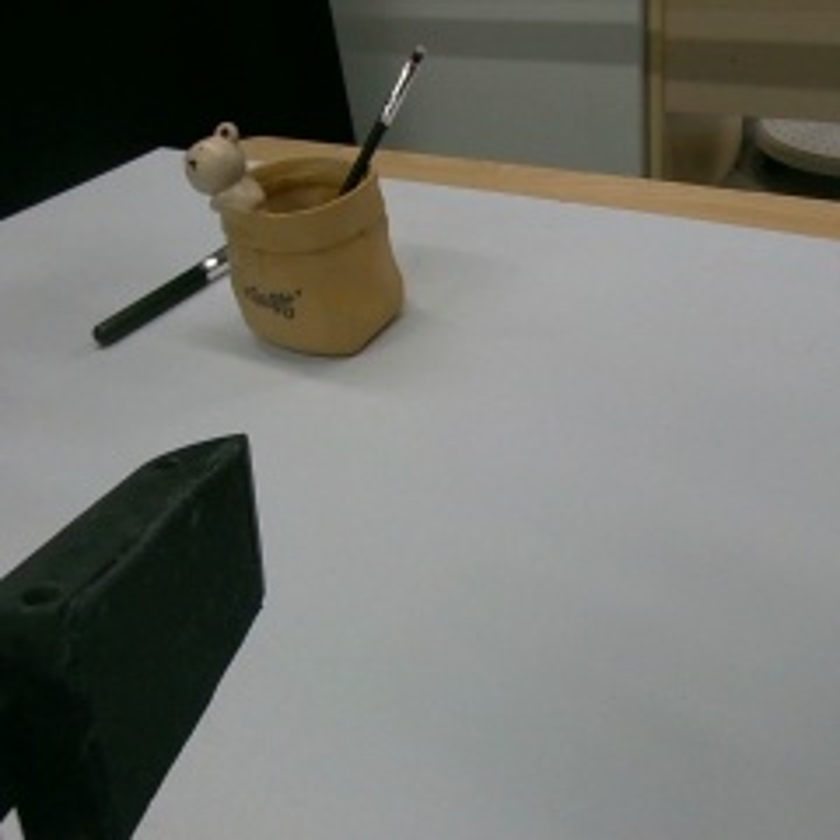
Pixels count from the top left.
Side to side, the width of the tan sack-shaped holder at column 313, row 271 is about 7.8 centimetres.
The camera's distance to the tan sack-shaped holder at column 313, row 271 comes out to 34.5 centimetres.
